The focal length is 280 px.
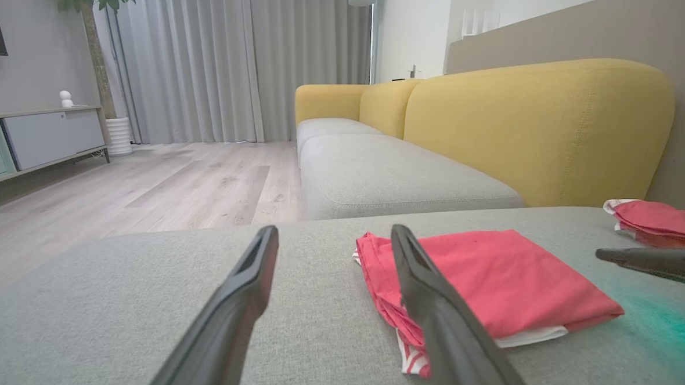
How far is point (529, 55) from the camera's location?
1187 mm

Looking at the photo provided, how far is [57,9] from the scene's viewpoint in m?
2.30

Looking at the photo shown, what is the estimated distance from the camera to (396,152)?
42.20 inches

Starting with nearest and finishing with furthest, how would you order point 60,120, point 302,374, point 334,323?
point 302,374 → point 334,323 → point 60,120

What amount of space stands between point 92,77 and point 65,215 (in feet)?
6.74

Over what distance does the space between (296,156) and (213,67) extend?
1.65 meters

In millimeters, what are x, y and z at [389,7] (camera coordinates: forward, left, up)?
(2828, -454, 1785)

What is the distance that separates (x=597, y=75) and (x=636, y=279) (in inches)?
22.10

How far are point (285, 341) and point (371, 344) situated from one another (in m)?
0.07

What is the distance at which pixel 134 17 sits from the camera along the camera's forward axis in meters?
3.03

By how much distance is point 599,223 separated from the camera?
0.48 meters

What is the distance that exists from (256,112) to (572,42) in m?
3.12

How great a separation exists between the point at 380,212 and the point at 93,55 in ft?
10.72

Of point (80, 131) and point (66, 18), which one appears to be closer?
point (80, 131)

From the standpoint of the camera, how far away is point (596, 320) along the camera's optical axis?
24.0 centimetres

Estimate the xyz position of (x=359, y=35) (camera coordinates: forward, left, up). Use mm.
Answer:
(3462, -193, 1867)

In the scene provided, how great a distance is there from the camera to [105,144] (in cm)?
240.5

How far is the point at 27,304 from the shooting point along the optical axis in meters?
0.27

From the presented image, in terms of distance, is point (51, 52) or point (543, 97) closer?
point (543, 97)

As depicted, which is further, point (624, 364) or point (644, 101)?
point (644, 101)

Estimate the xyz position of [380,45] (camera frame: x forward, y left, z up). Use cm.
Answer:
(317.9, -41.0, 159.8)

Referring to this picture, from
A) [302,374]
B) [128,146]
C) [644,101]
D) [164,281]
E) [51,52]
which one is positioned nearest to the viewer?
[302,374]

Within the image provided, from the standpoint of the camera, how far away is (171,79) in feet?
10.70
